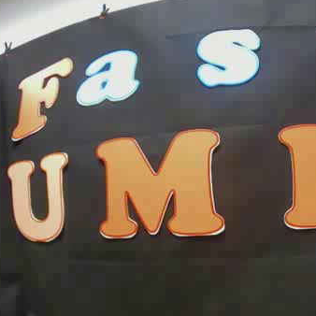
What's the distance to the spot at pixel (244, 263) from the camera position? It's about 721 mm away.
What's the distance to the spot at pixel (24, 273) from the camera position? It's about 1016 mm away.
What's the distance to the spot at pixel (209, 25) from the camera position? It's about 947 mm away.
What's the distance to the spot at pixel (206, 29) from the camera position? It's about 946 mm away.
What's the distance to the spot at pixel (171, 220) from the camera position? It's about 811 mm away.
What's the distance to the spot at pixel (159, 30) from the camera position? It's about 1006 mm away.
